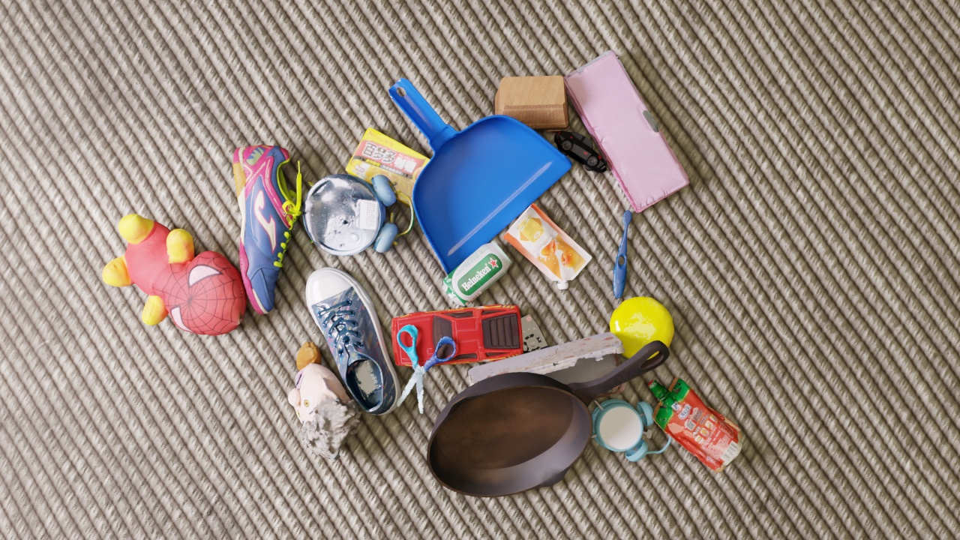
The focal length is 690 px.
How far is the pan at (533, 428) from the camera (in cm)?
92.3
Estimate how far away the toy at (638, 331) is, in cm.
100.1
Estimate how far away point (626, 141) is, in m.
0.993
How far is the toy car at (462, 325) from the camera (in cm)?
100.1
